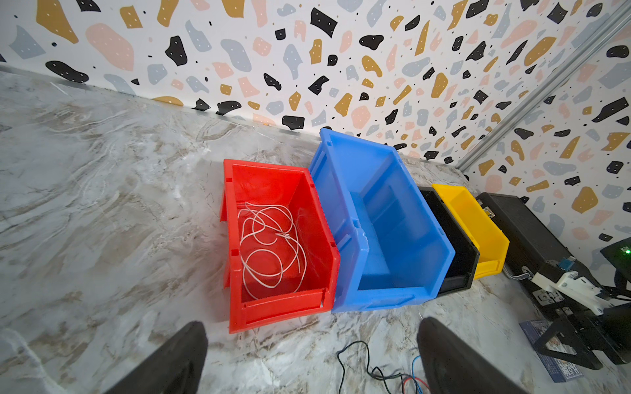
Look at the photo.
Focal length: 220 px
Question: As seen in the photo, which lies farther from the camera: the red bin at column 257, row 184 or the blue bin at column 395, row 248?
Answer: Of the red bin at column 257, row 184 and the blue bin at column 395, row 248, the one sitting further away is the blue bin.

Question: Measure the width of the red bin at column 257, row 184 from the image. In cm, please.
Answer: The red bin at column 257, row 184 has a width of 12 cm.

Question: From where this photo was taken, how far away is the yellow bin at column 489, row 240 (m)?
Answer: The camera is separated from the yellow bin at column 489, row 240 by 0.45 m.

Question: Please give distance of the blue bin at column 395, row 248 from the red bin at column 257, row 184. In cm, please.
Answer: The red bin at column 257, row 184 lies at a distance from the blue bin at column 395, row 248 of about 24 cm.

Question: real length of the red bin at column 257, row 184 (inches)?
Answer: In real life, the red bin at column 257, row 184 is about 7 in long.

